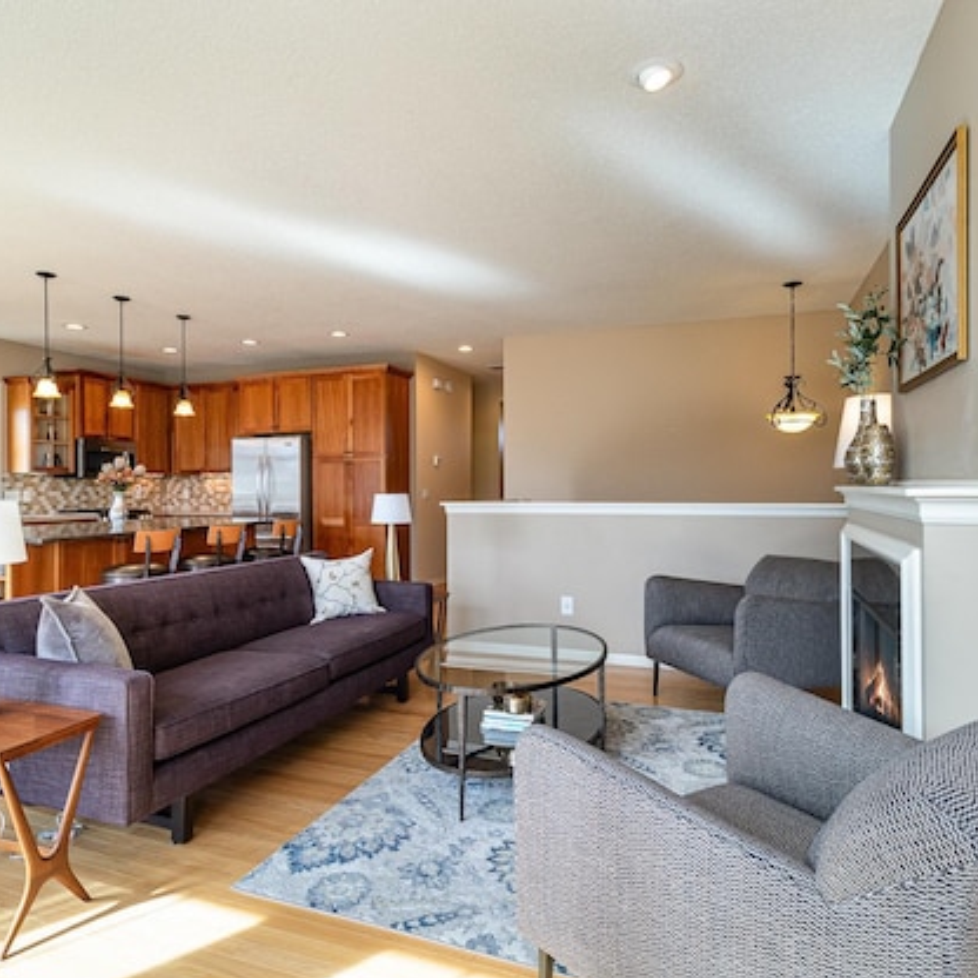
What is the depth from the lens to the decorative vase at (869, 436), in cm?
241.0
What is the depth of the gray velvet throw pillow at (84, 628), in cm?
246.7
